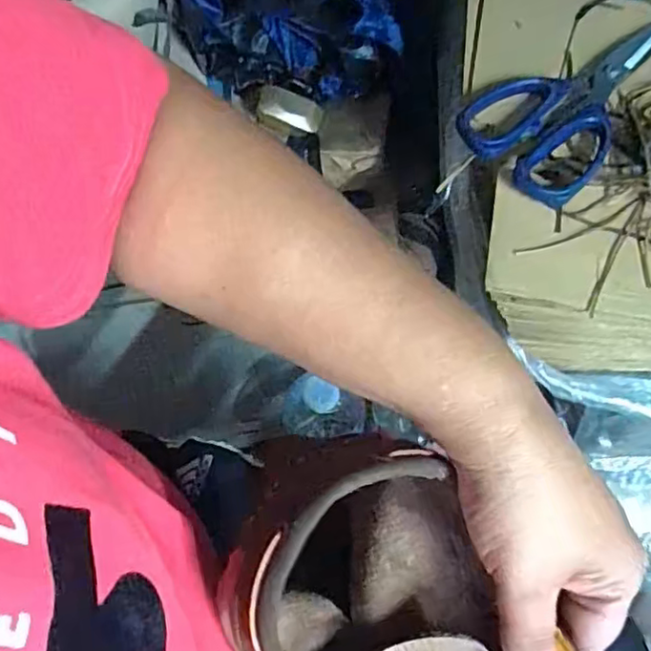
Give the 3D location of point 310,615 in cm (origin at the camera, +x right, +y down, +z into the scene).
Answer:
(-0.6, 12.8, 27.9)

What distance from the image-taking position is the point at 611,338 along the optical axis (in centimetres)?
35.1

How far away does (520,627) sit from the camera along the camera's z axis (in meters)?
0.244

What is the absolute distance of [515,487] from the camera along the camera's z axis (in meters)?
0.232

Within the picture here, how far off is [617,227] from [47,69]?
299mm

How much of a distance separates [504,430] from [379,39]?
0.349 metres

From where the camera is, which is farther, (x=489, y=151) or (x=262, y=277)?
(x=489, y=151)

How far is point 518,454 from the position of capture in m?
0.233

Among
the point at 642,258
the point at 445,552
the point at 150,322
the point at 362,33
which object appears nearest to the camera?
the point at 445,552

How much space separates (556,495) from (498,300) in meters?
0.141

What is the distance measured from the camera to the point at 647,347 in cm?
35.3

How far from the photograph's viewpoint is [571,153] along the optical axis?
0.373 m

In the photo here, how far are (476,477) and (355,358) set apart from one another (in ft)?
0.215

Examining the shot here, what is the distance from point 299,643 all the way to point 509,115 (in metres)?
0.316

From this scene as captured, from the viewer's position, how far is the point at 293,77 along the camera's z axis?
510mm

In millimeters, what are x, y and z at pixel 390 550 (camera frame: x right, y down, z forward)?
(29, 101, 282)

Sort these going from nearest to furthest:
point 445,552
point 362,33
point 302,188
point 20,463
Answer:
point 20,463 < point 302,188 < point 445,552 < point 362,33

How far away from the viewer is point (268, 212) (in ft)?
0.815

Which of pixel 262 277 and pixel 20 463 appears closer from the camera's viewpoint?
pixel 20 463

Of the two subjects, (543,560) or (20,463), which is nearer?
(20,463)

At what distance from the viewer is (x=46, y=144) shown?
0.668ft

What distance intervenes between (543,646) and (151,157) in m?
0.249

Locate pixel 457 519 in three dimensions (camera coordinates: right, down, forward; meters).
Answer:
(0.060, 0.088, 0.283)
